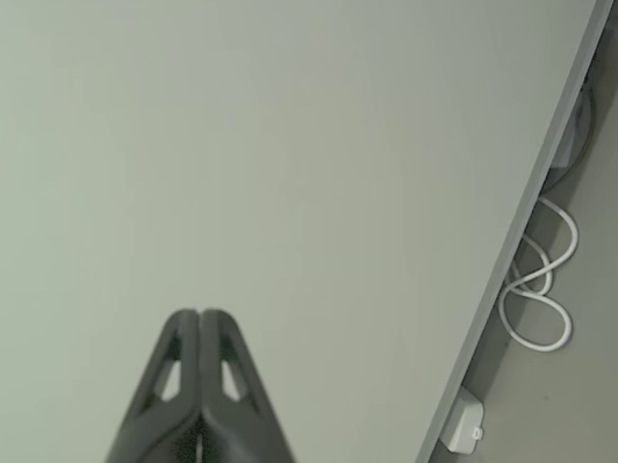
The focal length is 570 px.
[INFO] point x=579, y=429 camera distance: 29.2 in
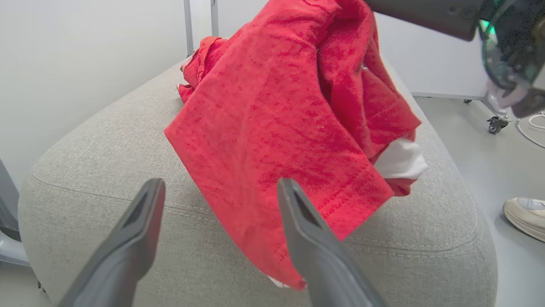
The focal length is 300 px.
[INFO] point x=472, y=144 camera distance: 47.1 in
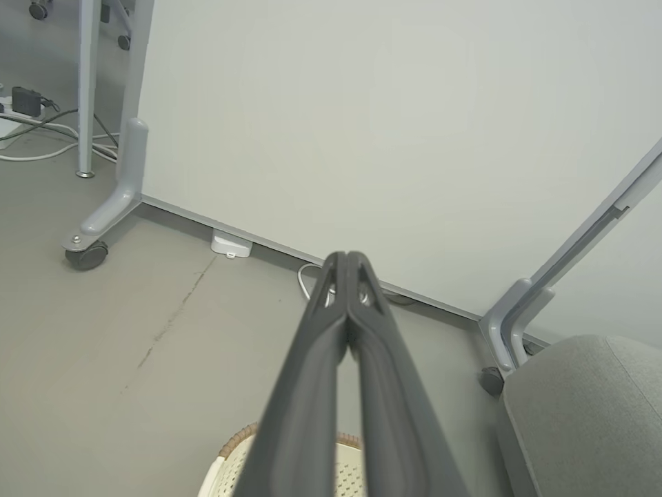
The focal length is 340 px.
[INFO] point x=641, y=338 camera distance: 36.3 in
